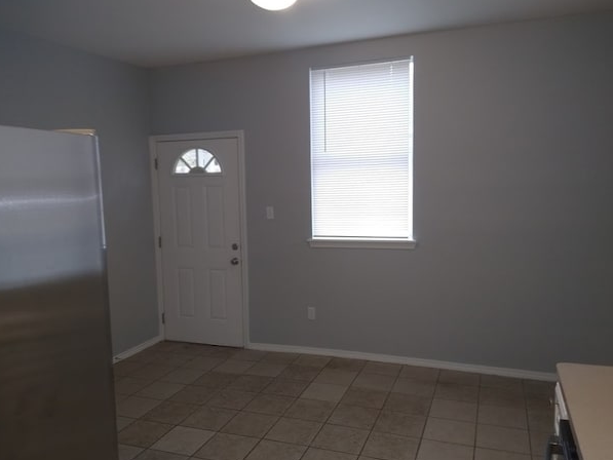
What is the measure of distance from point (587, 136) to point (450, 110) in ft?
3.16

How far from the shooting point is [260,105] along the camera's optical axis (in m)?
4.25

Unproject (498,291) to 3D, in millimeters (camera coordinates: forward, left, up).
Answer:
(3700, -1479, -471)

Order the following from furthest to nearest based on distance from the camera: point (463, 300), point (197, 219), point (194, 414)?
1. point (197, 219)
2. point (463, 300)
3. point (194, 414)

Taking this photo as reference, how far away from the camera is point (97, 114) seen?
4000 mm

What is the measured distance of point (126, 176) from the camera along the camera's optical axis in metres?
4.32

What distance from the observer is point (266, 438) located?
2.87 meters

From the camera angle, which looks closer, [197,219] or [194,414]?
[194,414]

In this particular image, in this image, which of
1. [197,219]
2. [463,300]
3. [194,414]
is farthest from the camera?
[197,219]

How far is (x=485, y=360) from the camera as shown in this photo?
3.79 m

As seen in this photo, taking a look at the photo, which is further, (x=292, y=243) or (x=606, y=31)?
(x=292, y=243)

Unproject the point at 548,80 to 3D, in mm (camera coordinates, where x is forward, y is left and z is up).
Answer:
(3467, -1737, 1071)

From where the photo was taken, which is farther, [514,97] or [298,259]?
[298,259]

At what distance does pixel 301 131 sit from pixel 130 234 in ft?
5.95

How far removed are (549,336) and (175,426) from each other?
276 centimetres

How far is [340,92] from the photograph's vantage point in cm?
403

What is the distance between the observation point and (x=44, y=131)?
1581 millimetres

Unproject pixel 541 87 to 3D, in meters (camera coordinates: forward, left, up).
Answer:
(3.48, -1.69, 1.02)

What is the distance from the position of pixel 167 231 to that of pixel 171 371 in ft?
4.54

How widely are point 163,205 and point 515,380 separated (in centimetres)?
345

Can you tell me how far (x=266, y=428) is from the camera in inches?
118

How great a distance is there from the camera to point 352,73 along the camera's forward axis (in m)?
3.98

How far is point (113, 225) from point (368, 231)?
2205 millimetres
